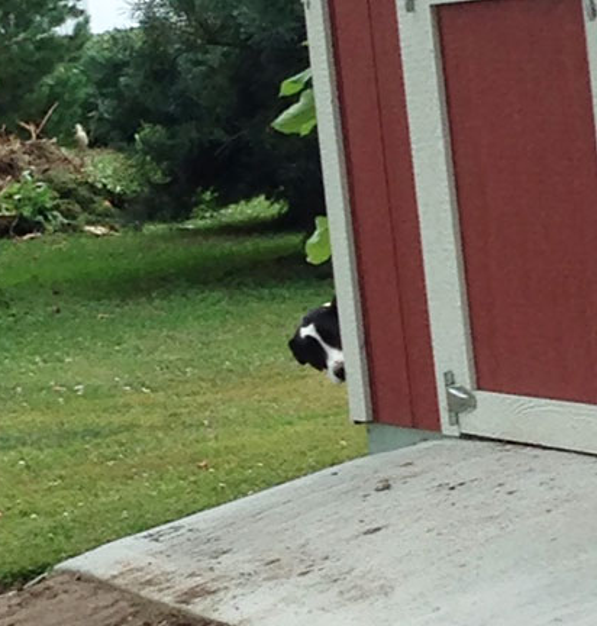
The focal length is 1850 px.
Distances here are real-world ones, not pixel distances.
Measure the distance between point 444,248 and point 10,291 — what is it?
38.8ft

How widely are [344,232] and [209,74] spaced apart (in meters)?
9.91

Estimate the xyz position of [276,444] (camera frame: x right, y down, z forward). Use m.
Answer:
(-0.11, 0.63, 8.91)

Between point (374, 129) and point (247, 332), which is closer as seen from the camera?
point (374, 129)

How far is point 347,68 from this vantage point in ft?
20.0

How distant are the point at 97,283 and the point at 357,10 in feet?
38.1

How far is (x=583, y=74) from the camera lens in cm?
514

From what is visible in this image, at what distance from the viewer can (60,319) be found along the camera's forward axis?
15155 mm

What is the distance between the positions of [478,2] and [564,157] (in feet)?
1.84

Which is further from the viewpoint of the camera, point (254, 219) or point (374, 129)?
point (254, 219)

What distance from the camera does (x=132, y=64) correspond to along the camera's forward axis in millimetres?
16444

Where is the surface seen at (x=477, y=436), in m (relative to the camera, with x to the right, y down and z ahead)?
(0.55, 0.38, 5.69)

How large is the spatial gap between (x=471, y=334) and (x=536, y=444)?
0.44 metres

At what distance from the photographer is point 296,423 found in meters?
9.51

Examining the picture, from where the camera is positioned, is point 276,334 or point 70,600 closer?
point 70,600

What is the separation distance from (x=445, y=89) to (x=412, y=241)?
1.72ft

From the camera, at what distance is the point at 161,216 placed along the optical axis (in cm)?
1741

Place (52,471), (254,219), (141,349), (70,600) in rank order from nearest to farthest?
(70,600), (52,471), (141,349), (254,219)

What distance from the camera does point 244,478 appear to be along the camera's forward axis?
26.2 ft

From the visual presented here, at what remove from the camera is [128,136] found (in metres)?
16.8

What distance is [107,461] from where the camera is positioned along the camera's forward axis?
29.1ft

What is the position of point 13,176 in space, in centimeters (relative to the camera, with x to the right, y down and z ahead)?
(-367, -177, 2399)

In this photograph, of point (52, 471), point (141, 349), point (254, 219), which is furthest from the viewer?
point (254, 219)
